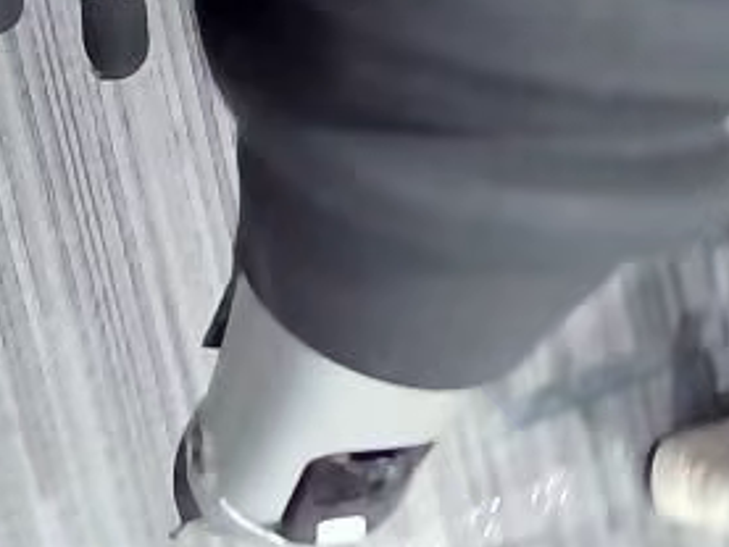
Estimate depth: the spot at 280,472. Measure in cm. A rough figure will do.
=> 21 centimetres
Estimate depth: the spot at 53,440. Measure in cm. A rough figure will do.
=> 61 centimetres
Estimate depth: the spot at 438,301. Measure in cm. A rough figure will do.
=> 16 centimetres
